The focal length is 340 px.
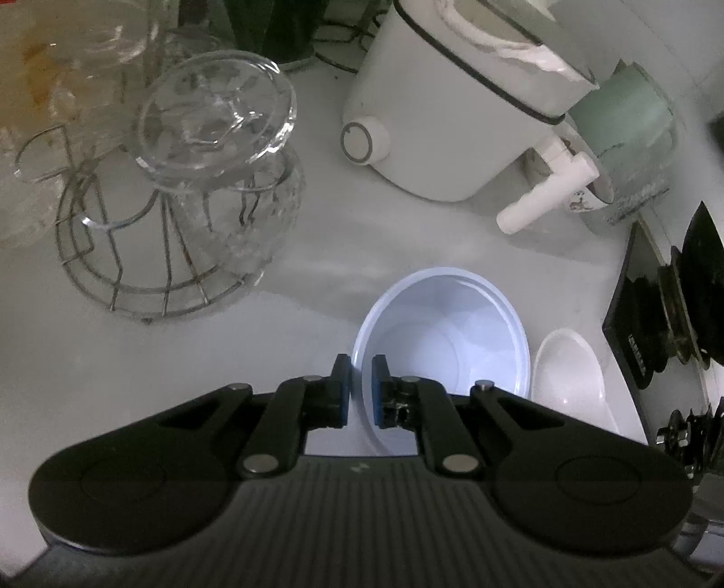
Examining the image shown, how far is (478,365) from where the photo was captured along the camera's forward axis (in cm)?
20.7

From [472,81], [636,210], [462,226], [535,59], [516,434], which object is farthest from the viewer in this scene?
[636,210]

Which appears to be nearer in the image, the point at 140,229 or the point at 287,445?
the point at 287,445

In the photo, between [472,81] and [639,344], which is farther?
[639,344]

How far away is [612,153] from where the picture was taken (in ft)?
1.274

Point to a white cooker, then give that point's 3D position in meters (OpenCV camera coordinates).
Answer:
(453, 104), at (0.061, -0.120, 0.200)

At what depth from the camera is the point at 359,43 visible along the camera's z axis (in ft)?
1.226

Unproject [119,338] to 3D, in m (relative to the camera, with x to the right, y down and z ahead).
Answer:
(-0.144, 0.033, 0.162)

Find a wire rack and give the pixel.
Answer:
(150,253)

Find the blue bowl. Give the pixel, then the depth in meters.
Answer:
(441, 344), 0.212 meters

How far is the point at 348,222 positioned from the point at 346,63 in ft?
0.765

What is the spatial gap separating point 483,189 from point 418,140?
0.464ft

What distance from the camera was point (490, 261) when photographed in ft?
1.004

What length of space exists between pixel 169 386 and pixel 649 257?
81.7cm

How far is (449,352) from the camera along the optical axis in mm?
213

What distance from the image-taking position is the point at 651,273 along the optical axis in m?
0.504

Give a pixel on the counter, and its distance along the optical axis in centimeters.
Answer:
(317, 281), 22.9 centimeters

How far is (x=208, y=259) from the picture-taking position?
0.200 m

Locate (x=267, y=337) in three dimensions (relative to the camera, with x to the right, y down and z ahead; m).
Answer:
(-0.058, 0.033, 0.201)

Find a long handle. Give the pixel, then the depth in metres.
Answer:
(548, 186), 0.243 metres

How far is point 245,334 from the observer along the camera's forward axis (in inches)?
7.74

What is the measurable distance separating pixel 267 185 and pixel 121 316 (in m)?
0.125

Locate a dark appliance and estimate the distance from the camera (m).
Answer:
(634,317), 0.395 m
